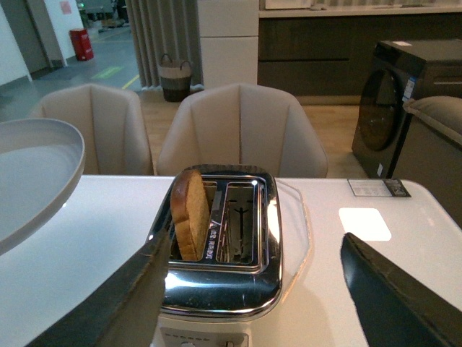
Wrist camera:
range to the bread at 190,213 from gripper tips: 22.8cm.
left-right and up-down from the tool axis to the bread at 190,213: Left: 5.4cm, down: 12.7cm.
